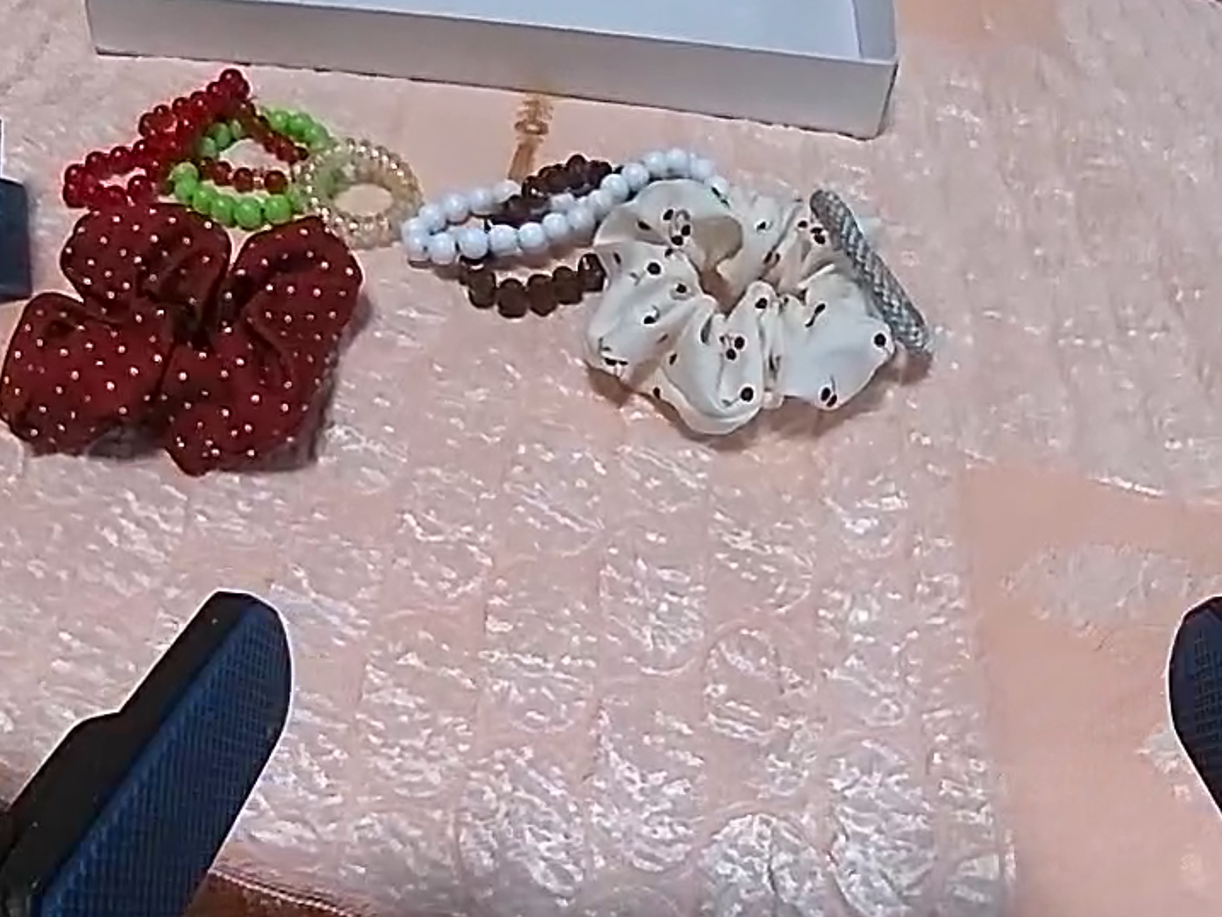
| the cream scrunchie grasp width | 7.8 cm. |
| the cream scrunchie distance from lens | 29.8 cm. |
